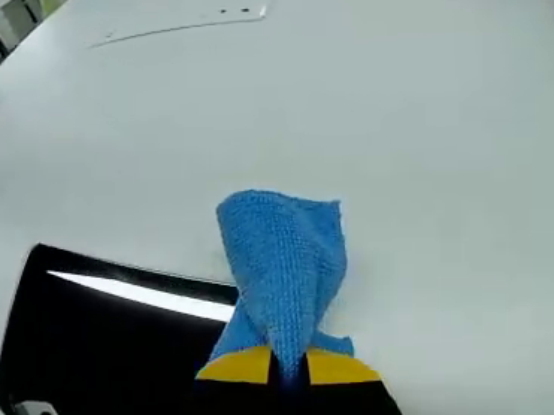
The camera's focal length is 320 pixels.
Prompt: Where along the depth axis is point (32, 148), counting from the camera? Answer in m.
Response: around 0.288 m

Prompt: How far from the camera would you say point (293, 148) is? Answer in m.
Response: around 0.236 m

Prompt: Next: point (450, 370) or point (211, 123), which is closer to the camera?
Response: point (450, 370)

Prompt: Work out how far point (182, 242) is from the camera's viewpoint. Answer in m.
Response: around 0.207 m

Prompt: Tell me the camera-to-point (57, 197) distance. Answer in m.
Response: around 0.243 m

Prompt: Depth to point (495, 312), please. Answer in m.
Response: around 0.160 m

